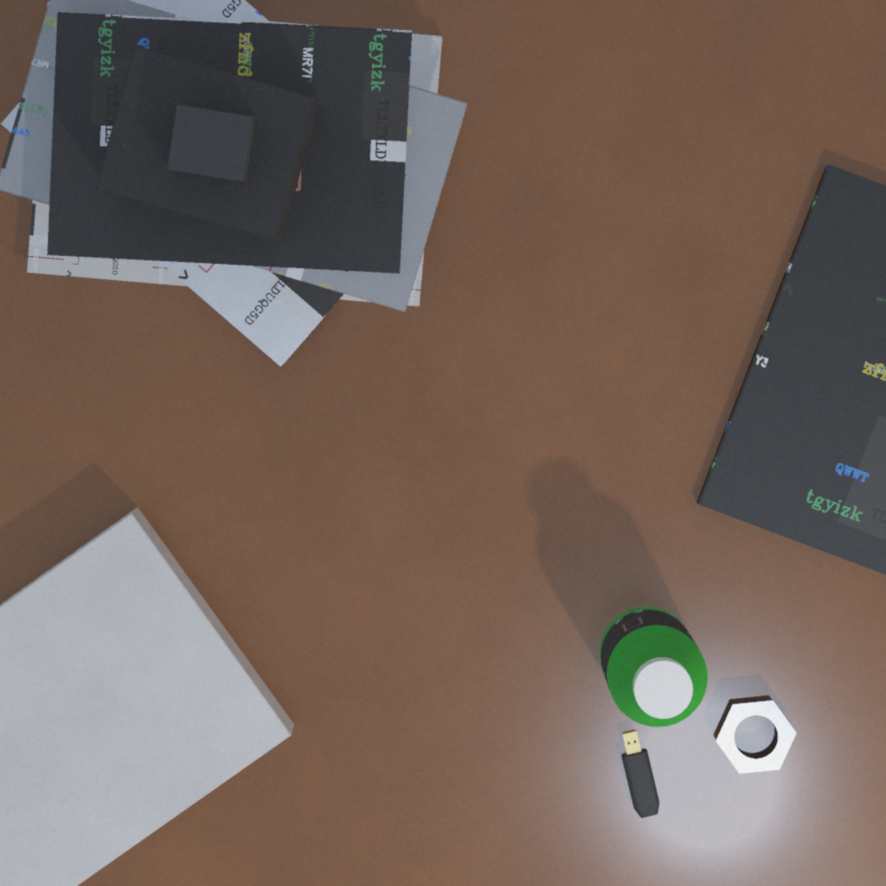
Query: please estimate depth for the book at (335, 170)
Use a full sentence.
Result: The image puts the book at (335, 170) at a depth of 1.54 meters.
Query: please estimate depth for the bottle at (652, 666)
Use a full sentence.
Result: The image puts the bottle at (652, 666) at a depth of 1.55 meters.
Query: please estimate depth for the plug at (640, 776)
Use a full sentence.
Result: The image puts the plug at (640, 776) at a depth of 1.68 meters.
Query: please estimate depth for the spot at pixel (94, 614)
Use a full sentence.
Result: The image puts the spot at pixel (94, 614) at a depth of 1.64 meters.
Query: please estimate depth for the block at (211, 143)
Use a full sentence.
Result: The image puts the block at (211, 143) at a depth of 1.45 meters.
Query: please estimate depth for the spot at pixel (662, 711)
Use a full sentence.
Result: The image puts the spot at pixel (662, 711) at a depth of 1.55 meters.
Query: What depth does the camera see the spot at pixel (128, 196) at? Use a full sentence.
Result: Seen from the camera, the spot at pixel (128, 196) lies at a depth of 1.47 meters.
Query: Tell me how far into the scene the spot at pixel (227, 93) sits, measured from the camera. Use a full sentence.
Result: The spot at pixel (227, 93) lies at roughly 1.47 meters from the camera.
